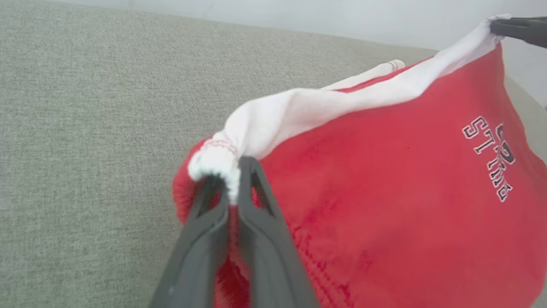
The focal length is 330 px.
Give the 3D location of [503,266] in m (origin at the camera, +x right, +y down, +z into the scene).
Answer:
(0.141, 0.069, 0.217)

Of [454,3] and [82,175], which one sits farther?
[454,3]

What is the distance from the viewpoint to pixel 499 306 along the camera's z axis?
20.3 cm

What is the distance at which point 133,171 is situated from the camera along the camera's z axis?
162mm

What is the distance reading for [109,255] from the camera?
132mm

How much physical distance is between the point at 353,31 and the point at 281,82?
1.244 feet

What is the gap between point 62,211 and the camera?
0.134 meters

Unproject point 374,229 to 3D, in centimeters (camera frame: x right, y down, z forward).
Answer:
(5.0, 3.8, 17.2)

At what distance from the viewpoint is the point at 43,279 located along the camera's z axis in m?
0.116

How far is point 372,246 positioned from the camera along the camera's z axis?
0.551 feet

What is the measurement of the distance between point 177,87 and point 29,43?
9.9 cm

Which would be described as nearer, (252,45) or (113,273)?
(113,273)

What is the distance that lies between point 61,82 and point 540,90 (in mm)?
1234

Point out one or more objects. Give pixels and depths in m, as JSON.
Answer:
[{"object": "shorts", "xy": [405, 226], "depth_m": 0.184}]

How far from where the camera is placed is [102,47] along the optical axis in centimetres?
21.9

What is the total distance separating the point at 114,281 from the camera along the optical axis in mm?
127

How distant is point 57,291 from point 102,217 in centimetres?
3.5

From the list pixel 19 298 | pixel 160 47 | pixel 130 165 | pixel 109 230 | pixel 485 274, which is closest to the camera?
pixel 19 298
